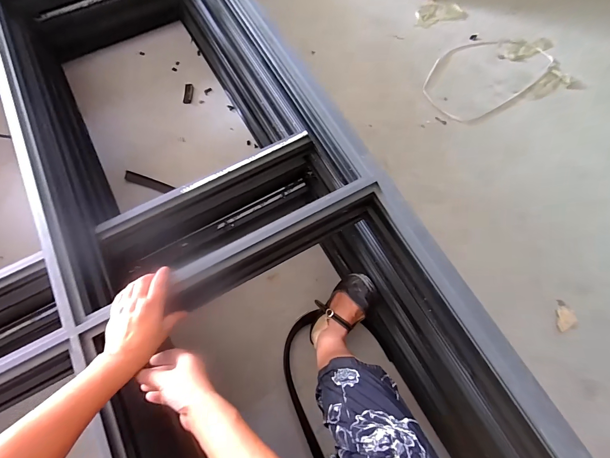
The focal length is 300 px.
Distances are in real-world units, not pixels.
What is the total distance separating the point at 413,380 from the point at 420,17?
4.557ft

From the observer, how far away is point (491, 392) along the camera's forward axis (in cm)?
50.0

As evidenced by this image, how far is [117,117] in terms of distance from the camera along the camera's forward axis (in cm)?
106.0

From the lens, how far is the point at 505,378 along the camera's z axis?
1.542 feet

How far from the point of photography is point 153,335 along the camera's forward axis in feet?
1.477

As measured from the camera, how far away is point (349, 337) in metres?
0.833

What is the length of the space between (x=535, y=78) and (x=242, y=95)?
1.149 metres

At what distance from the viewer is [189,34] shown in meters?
1.226

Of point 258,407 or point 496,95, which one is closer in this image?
point 258,407

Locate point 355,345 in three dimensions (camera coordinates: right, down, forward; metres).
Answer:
(0.140, 0.323, 0.827)

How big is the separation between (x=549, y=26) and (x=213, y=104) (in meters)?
1.613

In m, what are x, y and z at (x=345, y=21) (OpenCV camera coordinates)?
(0.170, -0.863, 1.244)

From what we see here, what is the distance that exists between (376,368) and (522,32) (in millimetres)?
1853

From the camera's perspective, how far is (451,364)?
576 millimetres

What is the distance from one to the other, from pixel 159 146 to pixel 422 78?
1.026 meters

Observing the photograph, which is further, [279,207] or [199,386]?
[279,207]

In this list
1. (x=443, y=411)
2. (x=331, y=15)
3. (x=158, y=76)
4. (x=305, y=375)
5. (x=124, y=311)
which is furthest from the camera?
(x=331, y=15)

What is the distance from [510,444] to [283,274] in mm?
608

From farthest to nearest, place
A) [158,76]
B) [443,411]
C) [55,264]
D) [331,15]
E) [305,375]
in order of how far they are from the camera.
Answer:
1. [331,15]
2. [158,76]
3. [305,375]
4. [443,411]
5. [55,264]

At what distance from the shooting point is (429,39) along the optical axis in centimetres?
122.0

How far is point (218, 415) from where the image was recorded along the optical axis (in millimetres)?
353

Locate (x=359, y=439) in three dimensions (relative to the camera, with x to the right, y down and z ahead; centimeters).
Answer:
(7.2, 27.7, 39.3)

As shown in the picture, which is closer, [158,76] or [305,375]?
[305,375]
